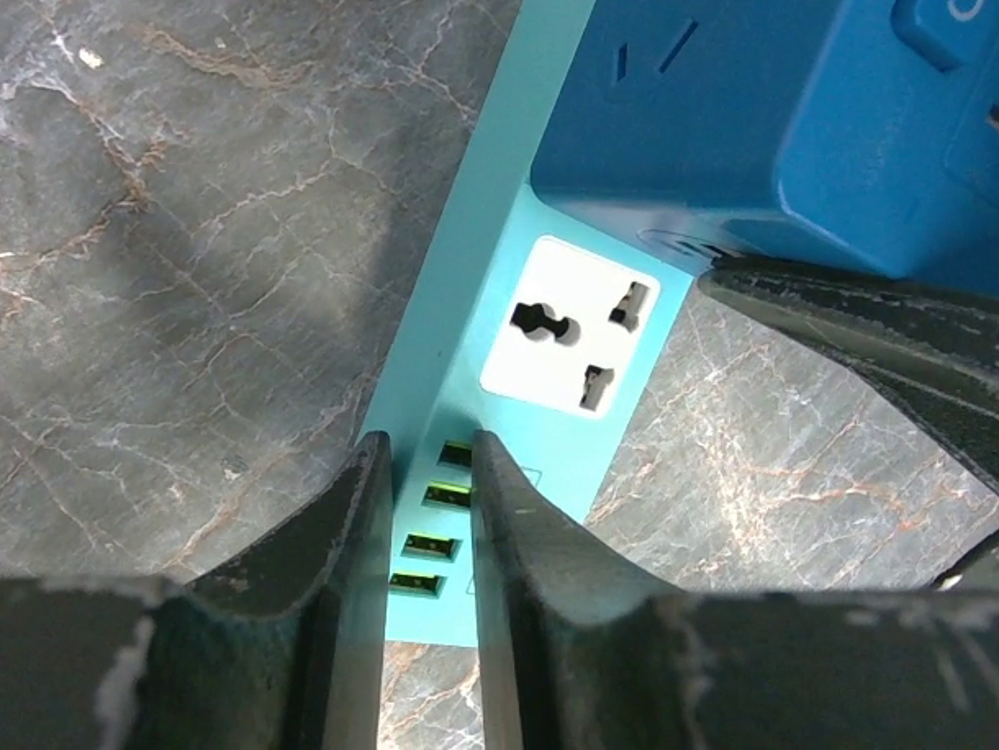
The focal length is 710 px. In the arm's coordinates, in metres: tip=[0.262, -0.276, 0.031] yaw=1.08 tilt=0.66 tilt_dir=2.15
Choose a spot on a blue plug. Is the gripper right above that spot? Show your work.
Blue plug: at (814, 95)
Where the gripper would land: (429, 447)
Gap right in the image: about 0.021 m
Gap up in the image: about 0.067 m
Image right, in the arm's axes = (cos(yaw), sin(yaw)) = (cos(1.08), sin(1.08)) = (0.471, 0.882)
Image up, in the arm's axes = (-sin(yaw), cos(yaw)) = (-0.882, 0.471)
Move = gap right * image right + gap up * image up = 0.021 * (0.471, 0.882) + 0.067 * (-0.882, 0.471) = (-0.049, 0.050) m
New position = tip + move = (0.262, -0.276) + (-0.049, 0.050) = (0.213, -0.226) m
Length of the move = sqrt((-0.049)^2 + 0.050^2) = 0.070 m
Lined up (within 0.02 m)? 0.070 >= 0.02, so no
